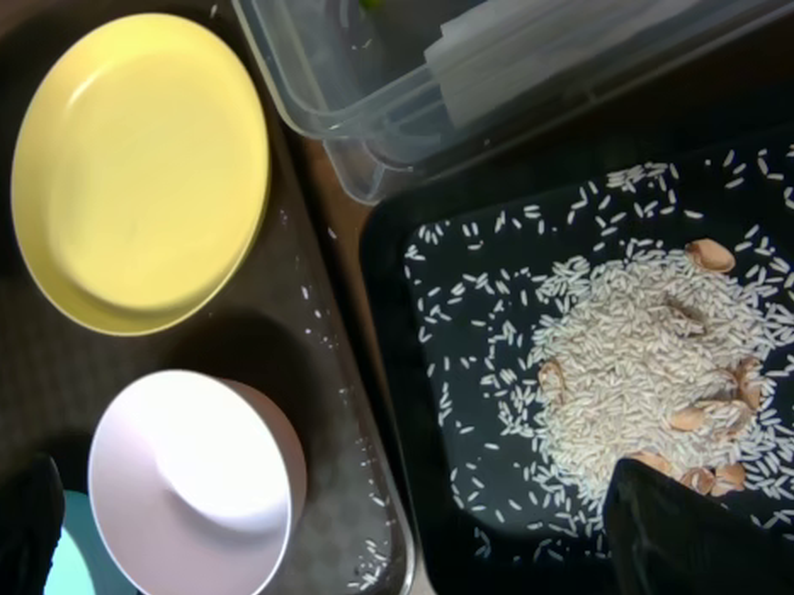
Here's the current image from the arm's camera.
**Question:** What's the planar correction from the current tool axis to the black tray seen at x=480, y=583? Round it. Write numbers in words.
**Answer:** right seven centimetres / down fifteen centimetres

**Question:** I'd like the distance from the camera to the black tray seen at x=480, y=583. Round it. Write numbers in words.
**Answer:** twenty-five centimetres

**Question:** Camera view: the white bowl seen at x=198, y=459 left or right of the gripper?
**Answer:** left

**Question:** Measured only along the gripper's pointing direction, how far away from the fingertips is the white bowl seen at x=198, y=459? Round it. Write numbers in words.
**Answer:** eighteen centimetres

